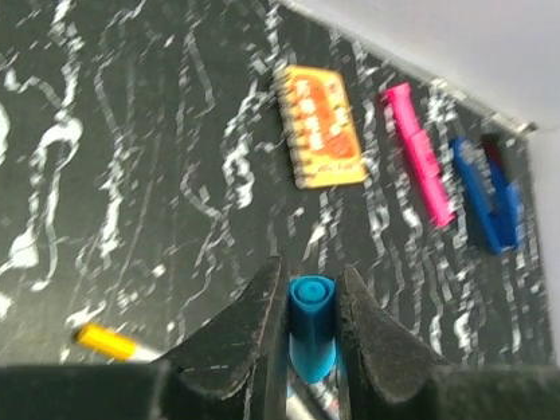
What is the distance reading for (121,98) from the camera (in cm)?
34.9

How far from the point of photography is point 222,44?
0.417 m

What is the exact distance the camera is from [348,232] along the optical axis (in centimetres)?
46.9

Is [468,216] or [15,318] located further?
[468,216]

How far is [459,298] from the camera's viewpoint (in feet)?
1.856

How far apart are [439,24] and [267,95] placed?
0.779 ft

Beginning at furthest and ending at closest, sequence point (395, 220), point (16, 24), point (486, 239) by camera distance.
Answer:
point (486, 239), point (395, 220), point (16, 24)

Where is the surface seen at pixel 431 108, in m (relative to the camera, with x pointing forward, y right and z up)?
(0.612, 0.180, 0.121)

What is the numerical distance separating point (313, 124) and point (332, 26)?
0.130 metres

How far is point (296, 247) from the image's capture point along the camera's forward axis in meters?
0.423

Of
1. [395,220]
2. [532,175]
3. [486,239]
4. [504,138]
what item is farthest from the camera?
[532,175]

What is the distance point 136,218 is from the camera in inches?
13.35

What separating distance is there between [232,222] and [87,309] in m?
0.119

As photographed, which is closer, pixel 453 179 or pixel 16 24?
pixel 16 24

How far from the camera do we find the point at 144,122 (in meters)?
0.357

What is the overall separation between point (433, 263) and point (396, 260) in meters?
0.063

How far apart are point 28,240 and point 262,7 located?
0.278 m

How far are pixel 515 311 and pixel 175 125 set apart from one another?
495mm

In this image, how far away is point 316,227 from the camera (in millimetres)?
442

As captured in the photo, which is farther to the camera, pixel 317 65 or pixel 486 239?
pixel 486 239

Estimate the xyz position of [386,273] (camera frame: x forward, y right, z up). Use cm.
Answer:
(49.0, 10.0, -5.9)

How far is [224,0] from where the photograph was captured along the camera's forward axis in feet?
1.409

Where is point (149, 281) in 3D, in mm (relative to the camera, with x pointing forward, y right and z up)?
(336, -81, -44)
